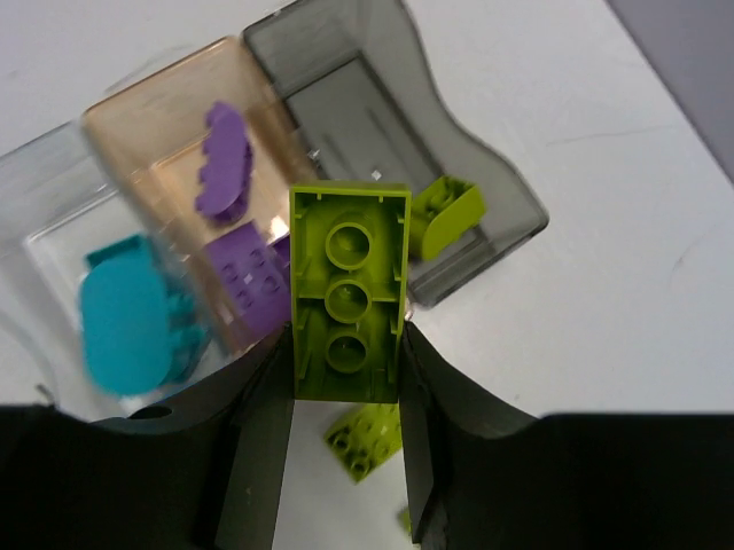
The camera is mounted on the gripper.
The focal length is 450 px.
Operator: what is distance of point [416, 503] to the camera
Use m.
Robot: 0.09 meters.
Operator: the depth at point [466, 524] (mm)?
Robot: 60 millimeters.
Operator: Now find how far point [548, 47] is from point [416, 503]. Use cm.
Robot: 31 centimeters.
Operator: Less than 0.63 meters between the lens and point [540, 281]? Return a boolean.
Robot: True
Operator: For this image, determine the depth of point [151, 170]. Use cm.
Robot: 26 centimeters.
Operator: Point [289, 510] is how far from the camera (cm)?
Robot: 26 centimeters.
